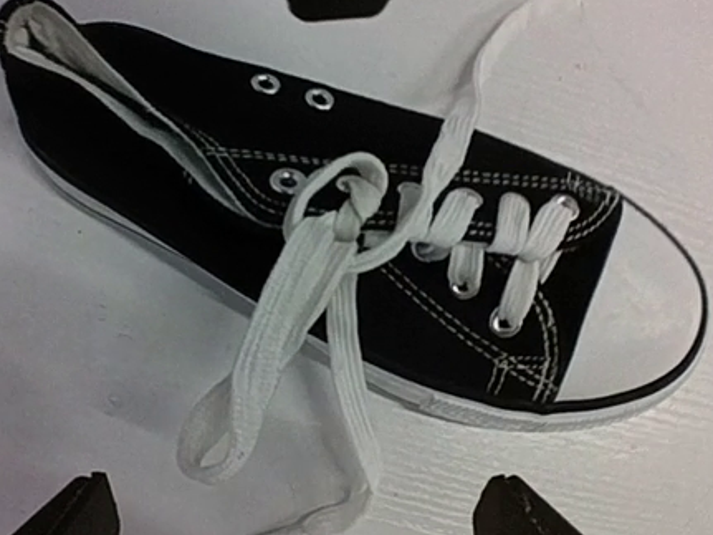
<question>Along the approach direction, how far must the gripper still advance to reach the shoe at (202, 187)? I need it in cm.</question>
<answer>7.7 centimetres</answer>
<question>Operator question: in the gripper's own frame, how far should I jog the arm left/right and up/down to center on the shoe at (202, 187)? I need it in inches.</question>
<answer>left by 1.1 inches / up by 1.2 inches</answer>
